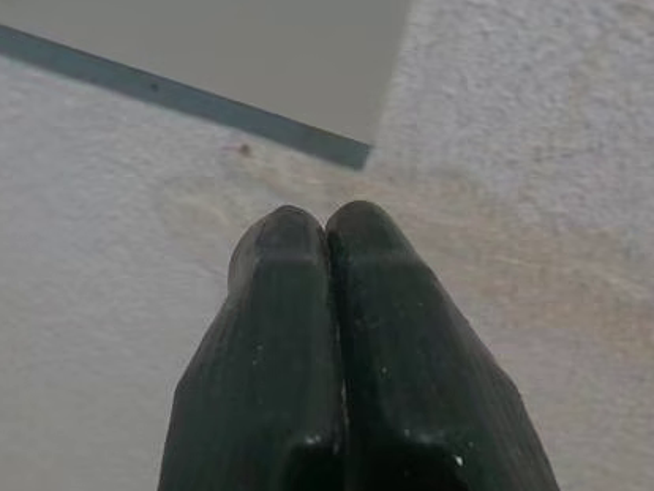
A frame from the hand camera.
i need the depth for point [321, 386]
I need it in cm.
6.3 centimeters.
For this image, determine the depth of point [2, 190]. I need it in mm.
228 millimeters.
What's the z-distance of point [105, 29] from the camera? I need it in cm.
17.5 centimeters.
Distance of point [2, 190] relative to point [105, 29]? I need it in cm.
8.8 centimeters.
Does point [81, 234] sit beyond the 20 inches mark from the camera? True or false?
False.
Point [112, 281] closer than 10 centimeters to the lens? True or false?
False.
